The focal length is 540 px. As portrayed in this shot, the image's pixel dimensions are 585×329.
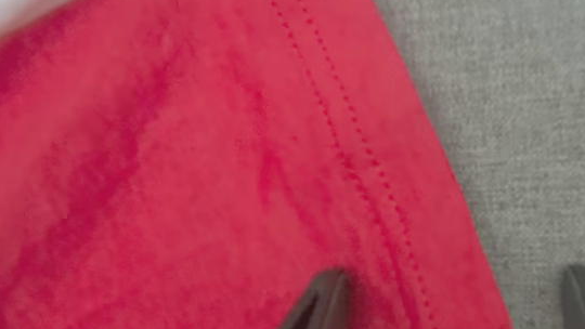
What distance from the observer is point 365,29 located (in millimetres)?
106

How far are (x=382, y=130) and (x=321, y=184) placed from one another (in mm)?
15

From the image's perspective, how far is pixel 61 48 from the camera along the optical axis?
133mm

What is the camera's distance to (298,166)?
0.105m

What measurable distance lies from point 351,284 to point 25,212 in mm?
68

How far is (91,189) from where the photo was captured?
0.395 feet

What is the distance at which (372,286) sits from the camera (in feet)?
0.305

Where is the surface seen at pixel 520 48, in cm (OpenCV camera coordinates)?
(4.1, -2.2, 9.4)

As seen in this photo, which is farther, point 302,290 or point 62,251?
point 62,251

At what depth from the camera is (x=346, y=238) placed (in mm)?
97

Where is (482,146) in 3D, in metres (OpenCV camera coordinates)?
(0.033, -0.003, 0.092)

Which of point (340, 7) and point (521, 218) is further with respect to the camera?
point (340, 7)

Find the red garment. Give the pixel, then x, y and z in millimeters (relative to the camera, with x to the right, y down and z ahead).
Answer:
(81,236), at (-40, 15, 119)

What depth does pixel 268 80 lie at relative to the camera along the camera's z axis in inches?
4.40

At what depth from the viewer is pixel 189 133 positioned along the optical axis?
11.7cm

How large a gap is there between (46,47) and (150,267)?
5.7 cm

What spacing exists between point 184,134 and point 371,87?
3.9cm

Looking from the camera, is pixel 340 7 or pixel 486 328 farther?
pixel 340 7
